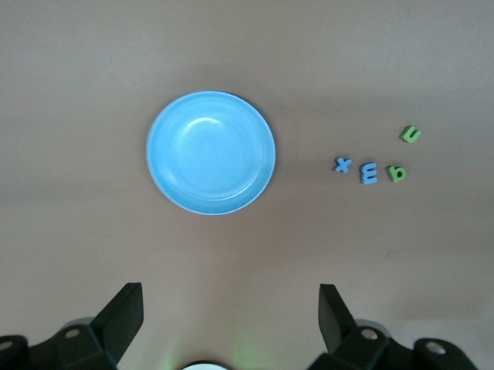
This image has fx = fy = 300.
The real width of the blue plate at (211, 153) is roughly 19.9 centimeters.
